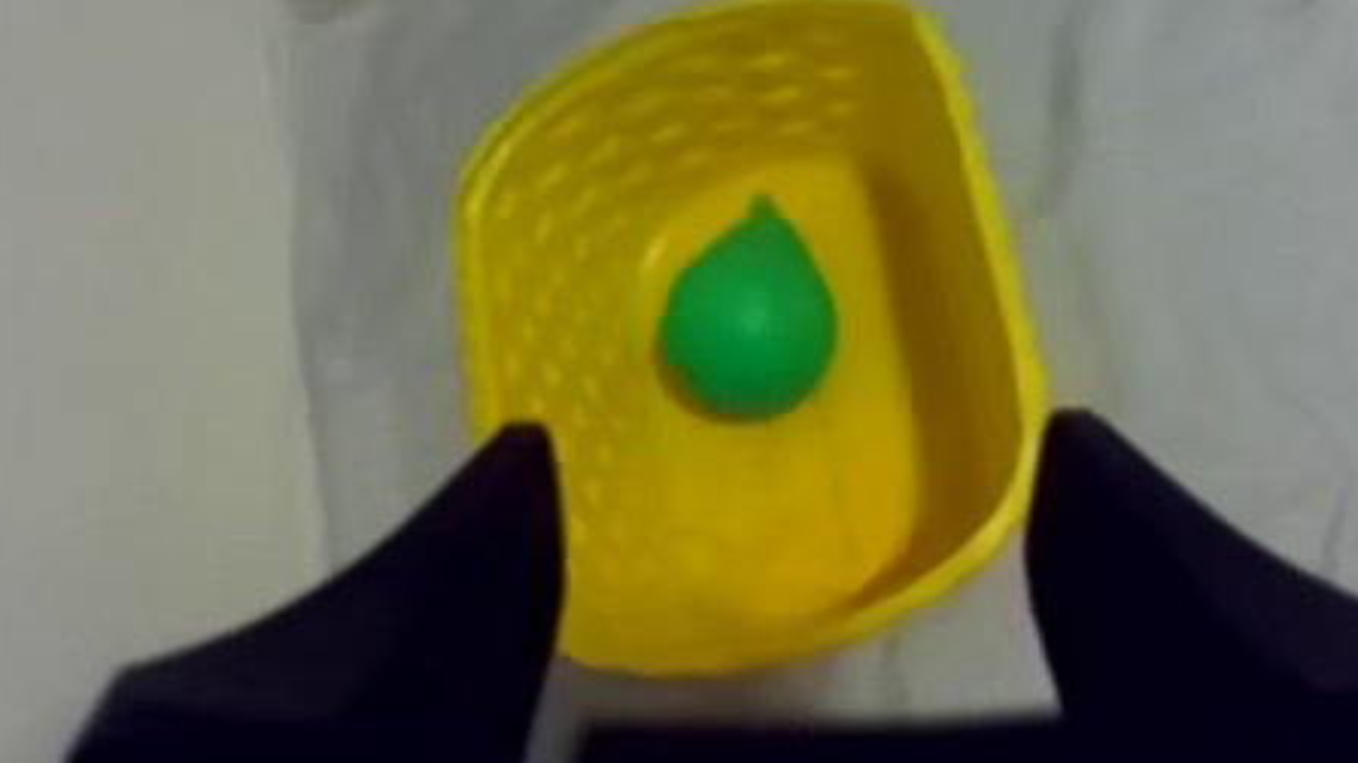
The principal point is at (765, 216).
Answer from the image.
so where's the pear relative to the camera? x, y, z please, in centimeters, axes x right, y down, z forward.
=> (-0.6, 3.7, 41.3)
